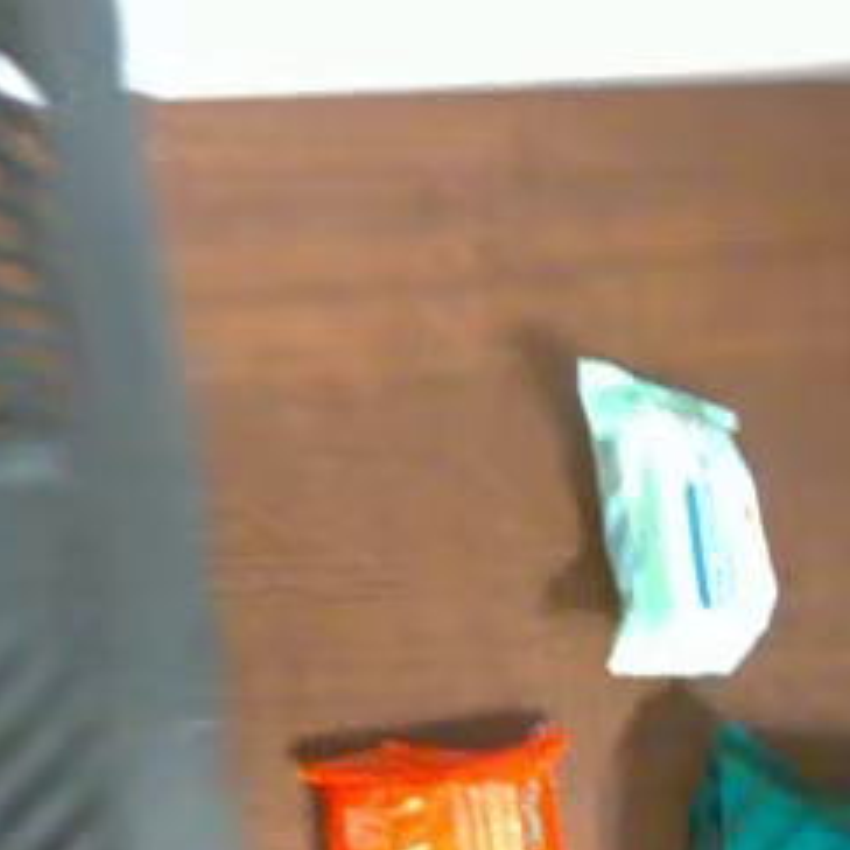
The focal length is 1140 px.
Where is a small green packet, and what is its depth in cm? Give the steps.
Location: (683, 543)
Edges: (666, 391), (698, 673)
Apparent span = √((698 - 666)² + (673 - 391)²) = 284 px
Real span ≈ 11.0 cm
Distance = focal length · real span / apparent span = 1140 · 11.0 / 284 = 44.2 cm
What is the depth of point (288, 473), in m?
0.48
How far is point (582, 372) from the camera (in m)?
0.44
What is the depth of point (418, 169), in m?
0.53
